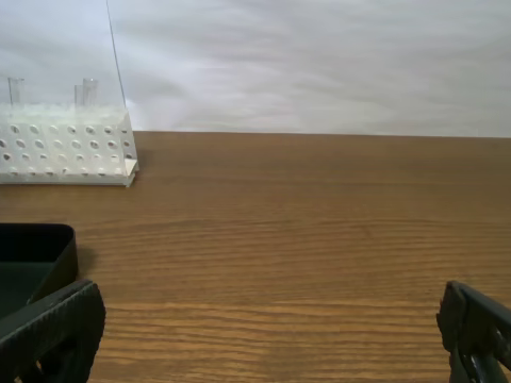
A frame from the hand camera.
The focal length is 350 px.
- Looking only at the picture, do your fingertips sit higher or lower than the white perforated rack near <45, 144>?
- Lower
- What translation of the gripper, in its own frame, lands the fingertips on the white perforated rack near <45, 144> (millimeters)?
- 285 millimeters left, then 74 millimeters down, then 329 millimeters forward
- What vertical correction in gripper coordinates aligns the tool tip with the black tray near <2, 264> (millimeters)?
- 143 millimeters down
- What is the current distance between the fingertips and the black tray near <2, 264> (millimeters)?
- Around 349 millimeters
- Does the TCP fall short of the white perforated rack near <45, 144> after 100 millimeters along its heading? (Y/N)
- Y
